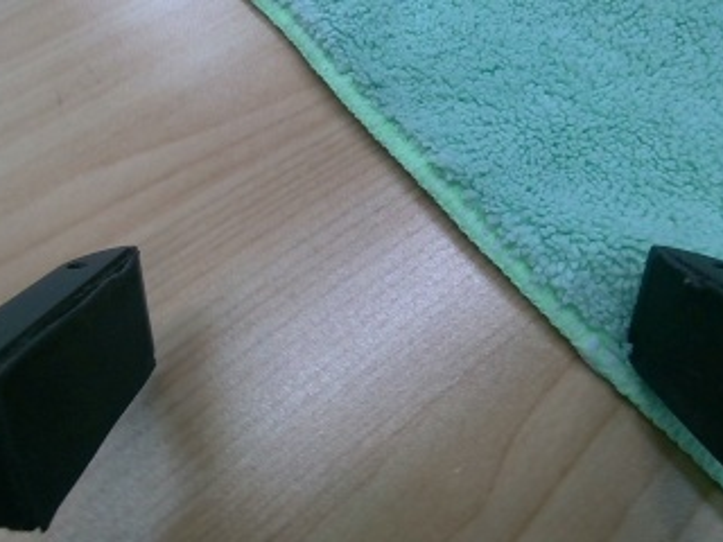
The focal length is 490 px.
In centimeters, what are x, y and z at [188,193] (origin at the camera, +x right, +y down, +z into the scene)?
(-4.1, -1.8, 11.6)

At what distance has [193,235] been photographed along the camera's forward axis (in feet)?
0.36

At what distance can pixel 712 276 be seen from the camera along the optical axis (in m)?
0.07

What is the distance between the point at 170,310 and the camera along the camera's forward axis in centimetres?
10.5

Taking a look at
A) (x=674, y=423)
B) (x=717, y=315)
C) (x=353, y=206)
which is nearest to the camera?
(x=717, y=315)

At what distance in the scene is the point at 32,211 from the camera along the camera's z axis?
116 millimetres

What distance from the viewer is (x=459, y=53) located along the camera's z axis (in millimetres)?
125

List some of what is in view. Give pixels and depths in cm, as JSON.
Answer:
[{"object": "green cloth", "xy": [604, 125], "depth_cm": 10.4}]

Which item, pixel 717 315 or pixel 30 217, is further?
pixel 30 217

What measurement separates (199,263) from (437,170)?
58 millimetres

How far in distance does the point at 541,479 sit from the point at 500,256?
43mm

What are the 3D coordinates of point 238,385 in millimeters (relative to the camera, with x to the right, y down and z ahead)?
(-25, 23, 98)

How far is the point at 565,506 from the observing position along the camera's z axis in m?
0.09

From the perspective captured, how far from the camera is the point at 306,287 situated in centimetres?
10.5

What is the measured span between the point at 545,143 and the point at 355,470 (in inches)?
3.28

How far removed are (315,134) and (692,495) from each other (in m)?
0.11

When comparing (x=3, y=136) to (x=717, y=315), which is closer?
(x=717, y=315)

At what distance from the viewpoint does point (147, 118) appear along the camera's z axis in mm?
125
